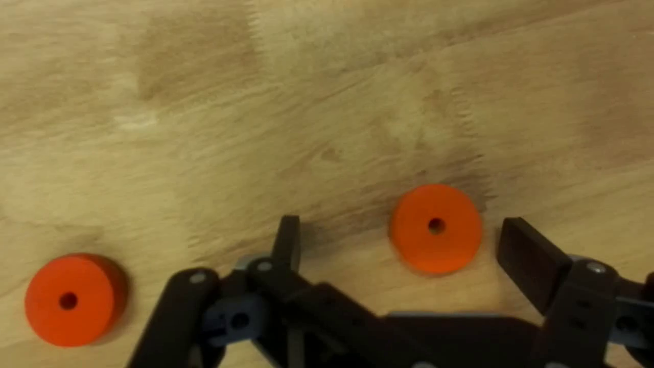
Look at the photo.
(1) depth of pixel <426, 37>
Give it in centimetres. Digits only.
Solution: 17.2
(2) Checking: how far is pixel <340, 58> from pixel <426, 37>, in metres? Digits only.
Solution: 0.041
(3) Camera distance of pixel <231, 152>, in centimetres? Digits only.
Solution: 16.5
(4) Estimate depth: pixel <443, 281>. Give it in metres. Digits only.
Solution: 0.161
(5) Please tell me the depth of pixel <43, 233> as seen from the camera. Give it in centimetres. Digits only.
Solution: 16.0
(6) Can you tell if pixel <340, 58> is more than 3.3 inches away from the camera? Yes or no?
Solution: Yes.
